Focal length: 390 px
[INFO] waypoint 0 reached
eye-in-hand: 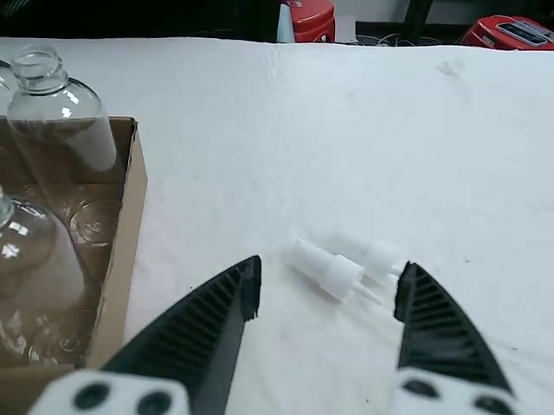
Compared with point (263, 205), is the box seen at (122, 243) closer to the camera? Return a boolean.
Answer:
true
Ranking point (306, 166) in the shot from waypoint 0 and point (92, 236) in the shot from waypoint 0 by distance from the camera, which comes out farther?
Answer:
point (306, 166) in the shot from waypoint 0
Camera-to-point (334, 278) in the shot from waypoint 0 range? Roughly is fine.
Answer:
approximately 21 cm
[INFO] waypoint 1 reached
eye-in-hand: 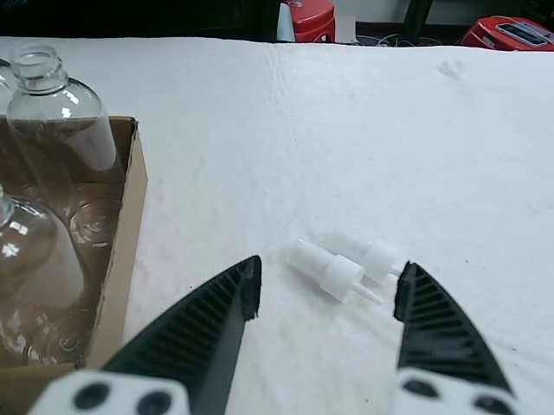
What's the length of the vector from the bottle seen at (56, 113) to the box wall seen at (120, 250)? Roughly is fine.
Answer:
approximately 7 cm
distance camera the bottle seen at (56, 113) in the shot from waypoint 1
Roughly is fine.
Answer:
approximately 18 cm
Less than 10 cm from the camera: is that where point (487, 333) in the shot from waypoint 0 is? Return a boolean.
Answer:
false
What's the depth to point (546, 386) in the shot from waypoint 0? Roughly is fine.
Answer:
approximately 20 cm
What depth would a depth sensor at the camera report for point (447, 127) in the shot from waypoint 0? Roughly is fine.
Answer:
approximately 34 cm
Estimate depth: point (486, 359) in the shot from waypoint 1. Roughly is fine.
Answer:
approximately 9 cm
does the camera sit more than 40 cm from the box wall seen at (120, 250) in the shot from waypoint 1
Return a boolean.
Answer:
false
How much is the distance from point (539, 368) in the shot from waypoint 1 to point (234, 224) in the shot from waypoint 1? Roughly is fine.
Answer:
approximately 19 cm
